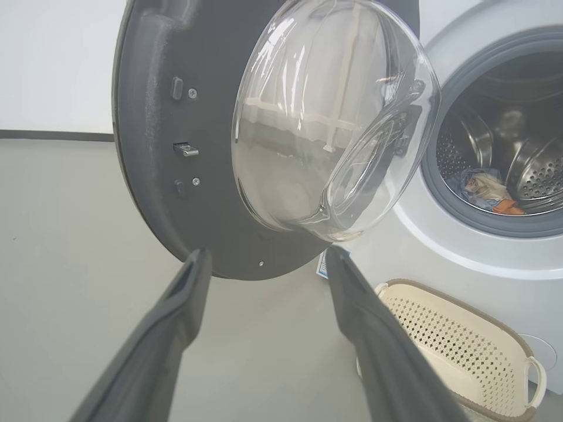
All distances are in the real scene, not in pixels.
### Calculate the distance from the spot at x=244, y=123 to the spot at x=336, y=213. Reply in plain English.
Estimated: 13.4 cm.

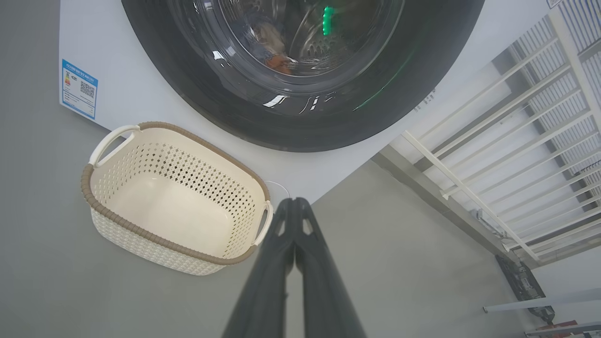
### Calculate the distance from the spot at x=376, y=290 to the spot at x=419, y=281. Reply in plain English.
Estimated: 30.6 cm.

